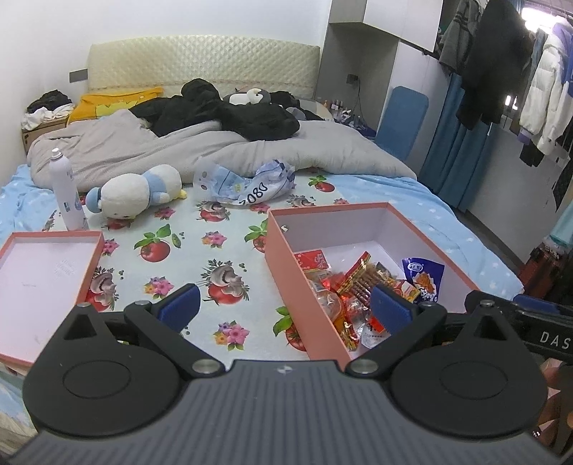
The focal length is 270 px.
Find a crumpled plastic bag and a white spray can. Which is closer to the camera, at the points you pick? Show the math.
Crumpled plastic bag: at (247, 184), depth ~ 76.4 cm
White spray can: at (66, 191), depth ~ 43.4 cm
Comparison: 43.4 < 76.4
Answer: white spray can
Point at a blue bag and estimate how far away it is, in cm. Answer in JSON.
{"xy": [424, 274], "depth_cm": 44.3}
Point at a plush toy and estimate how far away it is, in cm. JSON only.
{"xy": [138, 191], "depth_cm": 56.2}
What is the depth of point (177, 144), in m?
0.775
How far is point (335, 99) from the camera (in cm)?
215.6
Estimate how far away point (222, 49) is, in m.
1.640
